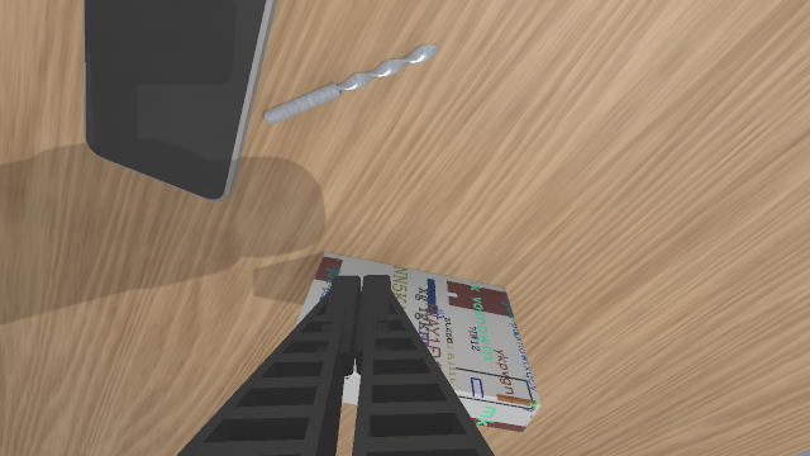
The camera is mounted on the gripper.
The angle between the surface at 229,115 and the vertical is 90°.
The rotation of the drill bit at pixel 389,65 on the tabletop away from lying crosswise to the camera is 21°.
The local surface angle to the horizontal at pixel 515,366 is 90°.
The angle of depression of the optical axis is 59°.
